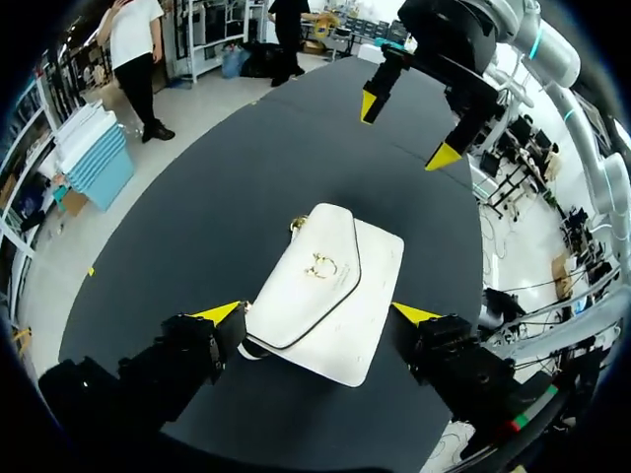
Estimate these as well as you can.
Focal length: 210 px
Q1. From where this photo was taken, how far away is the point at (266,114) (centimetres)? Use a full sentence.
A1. Along the camera's viewing axis, the point at (266,114) is 46.7 centimetres out.

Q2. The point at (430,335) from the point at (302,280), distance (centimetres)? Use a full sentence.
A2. Going straight from the point at (430,335) to the point at (302,280) covers 16.1 centimetres.

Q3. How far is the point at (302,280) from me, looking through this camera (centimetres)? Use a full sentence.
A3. The point at (302,280) has a depth from the camera of 21.7 centimetres.

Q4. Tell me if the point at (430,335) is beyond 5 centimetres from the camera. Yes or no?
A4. yes

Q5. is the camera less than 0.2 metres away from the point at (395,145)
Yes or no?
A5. no

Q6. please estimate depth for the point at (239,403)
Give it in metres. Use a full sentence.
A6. The point at (239,403) sits 0.186 metres from the camera.

